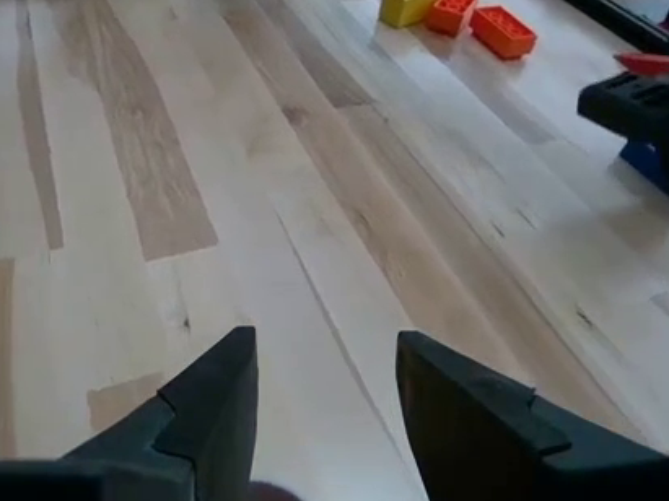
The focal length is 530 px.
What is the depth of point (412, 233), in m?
0.347
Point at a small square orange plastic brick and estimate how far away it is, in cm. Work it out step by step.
Location: (505, 34)
Edge pixels: (474, 11), (527, 53)
Size in the image = sqrt((527 - 474)**2 + (53 - 11)**2) = 68 px
True size ~ 6.7 cm
Depth = focal length * true size / size in the image = 530 * 6.7 / 68 = 52.2 cm
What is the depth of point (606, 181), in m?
0.399
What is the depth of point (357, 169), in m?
0.384
